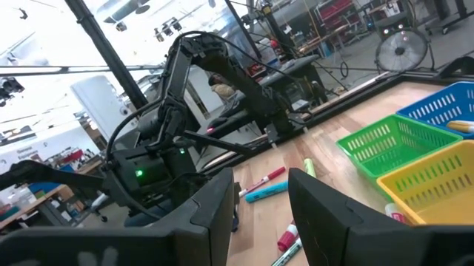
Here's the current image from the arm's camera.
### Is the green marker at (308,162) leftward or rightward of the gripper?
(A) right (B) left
(A) right

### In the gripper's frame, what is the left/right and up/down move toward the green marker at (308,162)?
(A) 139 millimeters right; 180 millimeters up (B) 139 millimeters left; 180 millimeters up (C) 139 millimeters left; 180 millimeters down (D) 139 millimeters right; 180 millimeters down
(D) 139 millimeters right; 180 millimeters down

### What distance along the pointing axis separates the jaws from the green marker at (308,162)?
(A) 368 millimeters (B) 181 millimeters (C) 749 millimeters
(A) 368 millimeters

